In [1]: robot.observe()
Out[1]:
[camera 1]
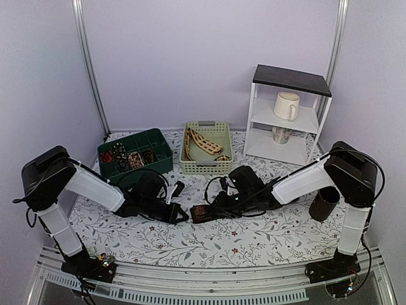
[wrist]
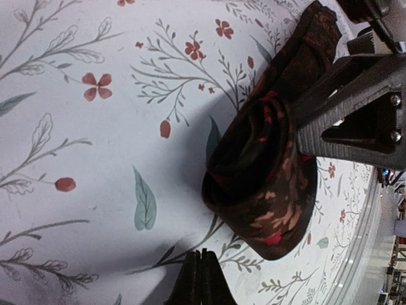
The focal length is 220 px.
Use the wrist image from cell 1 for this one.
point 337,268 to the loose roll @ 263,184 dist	221 mm
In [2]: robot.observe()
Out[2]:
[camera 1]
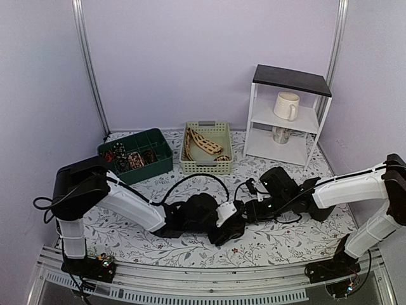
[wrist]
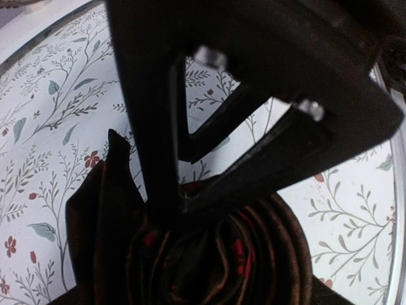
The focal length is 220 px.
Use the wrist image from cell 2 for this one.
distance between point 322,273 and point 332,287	13 mm
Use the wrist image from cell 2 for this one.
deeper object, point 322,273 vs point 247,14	point 322,273
